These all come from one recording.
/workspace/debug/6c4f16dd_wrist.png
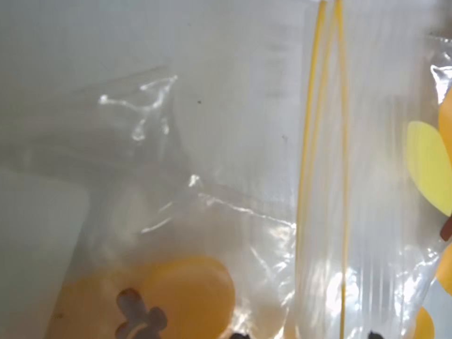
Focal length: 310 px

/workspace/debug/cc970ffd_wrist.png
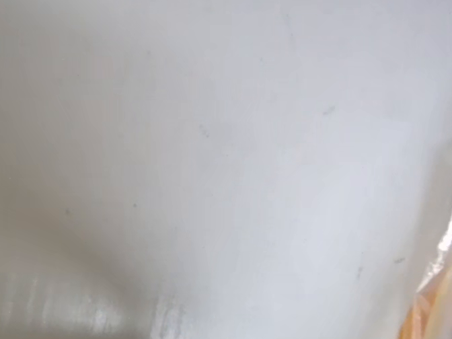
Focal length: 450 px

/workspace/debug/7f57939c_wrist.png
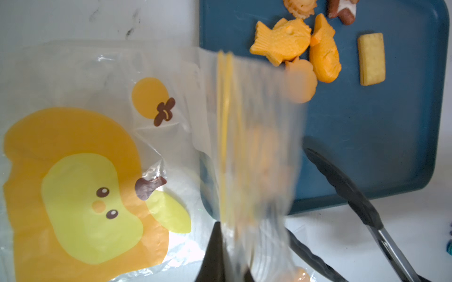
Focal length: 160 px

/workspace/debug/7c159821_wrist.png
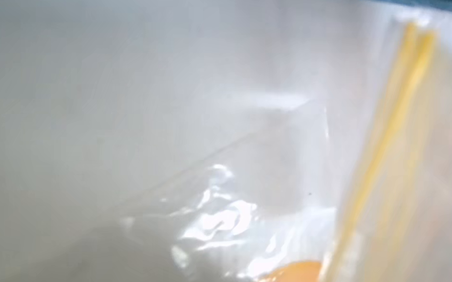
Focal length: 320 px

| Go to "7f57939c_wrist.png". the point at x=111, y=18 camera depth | 11.9 cm |
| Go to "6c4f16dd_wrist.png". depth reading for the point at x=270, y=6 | 9.2 cm |
